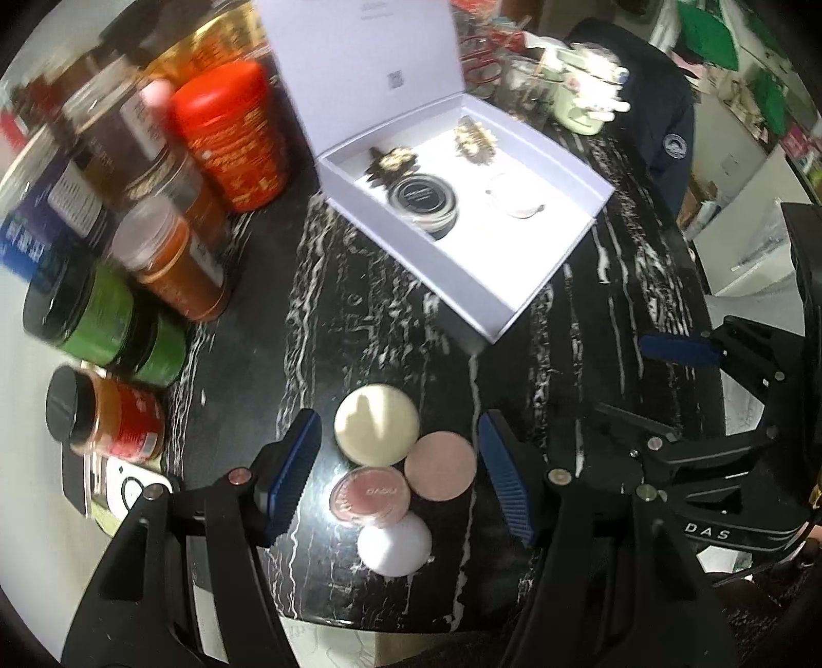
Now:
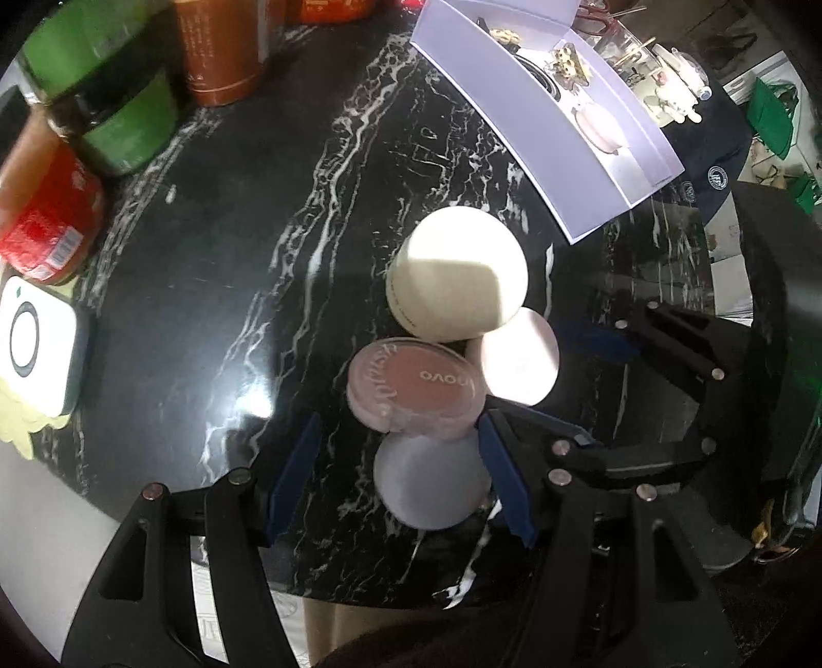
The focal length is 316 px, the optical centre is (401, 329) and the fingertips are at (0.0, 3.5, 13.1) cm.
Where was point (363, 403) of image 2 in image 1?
[337, 516]
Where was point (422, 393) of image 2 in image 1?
[368, 503]
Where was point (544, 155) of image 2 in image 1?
[445, 283]
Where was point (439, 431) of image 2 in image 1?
[384, 522]
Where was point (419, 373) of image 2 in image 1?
[366, 491]
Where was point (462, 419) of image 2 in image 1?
[392, 514]
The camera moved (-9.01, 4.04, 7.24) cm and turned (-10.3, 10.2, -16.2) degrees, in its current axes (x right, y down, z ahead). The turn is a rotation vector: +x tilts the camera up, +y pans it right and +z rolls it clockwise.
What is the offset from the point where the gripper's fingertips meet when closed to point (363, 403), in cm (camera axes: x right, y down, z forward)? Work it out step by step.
In image 1: (337, 516)
Lens distortion: too large to triangulate
Depth by eye ≈ 11.4 cm
Right of the camera = (x - centre x) · depth / focal length = (363 - 401) · 11.4 / 316 = -1.4 cm
Down from the camera = (y - centre y) · depth / focal length = (403 - 329) · 11.4 / 316 = 2.7 cm
From the fingertips = (right, down, depth) - fingertips = (-1.4, 2.7, 11.4) - (0.0, 3.5, 13.1) = (-1.4, -0.8, -1.7) cm
Between the fingers? maybe
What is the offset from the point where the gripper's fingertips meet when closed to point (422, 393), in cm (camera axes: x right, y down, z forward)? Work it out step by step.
In image 1: (368, 503)
Lens distortion: too large to triangulate
Depth by eye ≈ 12.0 cm
Right of the camera = (x - centre x) · depth / focal length = (422 - 401) · 12.0 / 316 = 0.8 cm
Down from the camera = (y - centre y) · depth / focal length = (393 - 329) · 12.0 / 316 = 2.4 cm
From the fingertips = (right, down, depth) - fingertips = (0.8, 2.4, 12.0) - (0.0, 3.5, 13.1) = (0.8, -1.1, -1.1) cm
Between the fingers? maybe
